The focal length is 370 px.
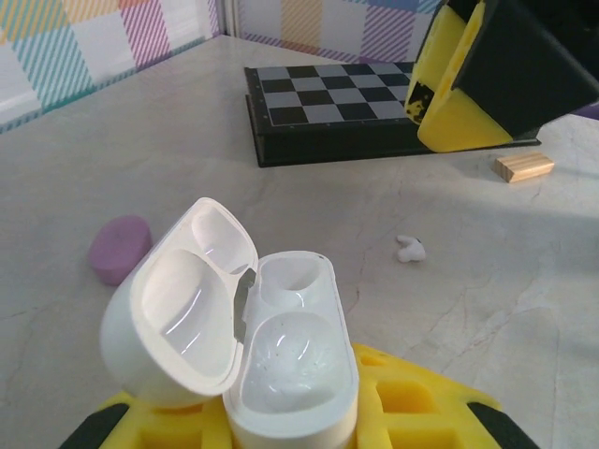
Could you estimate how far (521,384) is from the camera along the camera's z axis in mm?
241

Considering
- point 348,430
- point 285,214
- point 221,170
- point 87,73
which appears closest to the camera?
point 348,430

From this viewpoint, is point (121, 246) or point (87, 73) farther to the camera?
point (87, 73)

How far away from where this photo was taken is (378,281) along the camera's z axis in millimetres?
300

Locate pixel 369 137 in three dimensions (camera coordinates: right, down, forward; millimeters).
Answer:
(84, -98, 411)

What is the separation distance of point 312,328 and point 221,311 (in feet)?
0.060

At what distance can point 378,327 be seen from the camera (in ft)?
0.883

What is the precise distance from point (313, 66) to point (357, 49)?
23.5 centimetres

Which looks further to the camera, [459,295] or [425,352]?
[459,295]

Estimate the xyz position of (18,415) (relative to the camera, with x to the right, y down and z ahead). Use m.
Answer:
(-0.167, 0.115, 0.220)

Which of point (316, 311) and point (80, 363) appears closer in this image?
point (316, 311)

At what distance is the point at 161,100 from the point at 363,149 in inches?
11.80

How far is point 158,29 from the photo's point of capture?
640 mm

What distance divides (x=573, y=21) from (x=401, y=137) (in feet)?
0.932

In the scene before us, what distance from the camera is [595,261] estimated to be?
32.1 centimetres

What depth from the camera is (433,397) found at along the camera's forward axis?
63 mm

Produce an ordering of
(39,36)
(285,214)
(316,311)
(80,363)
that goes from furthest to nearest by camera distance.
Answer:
(39,36), (285,214), (80,363), (316,311)

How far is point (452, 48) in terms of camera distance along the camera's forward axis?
0.207 m

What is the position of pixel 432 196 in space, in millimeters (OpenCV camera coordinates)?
(144, -30, 380)

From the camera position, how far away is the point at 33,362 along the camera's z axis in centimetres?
24.4

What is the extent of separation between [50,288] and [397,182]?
335 mm

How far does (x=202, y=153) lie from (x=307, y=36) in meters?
0.446

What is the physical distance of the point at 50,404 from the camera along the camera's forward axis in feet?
0.738
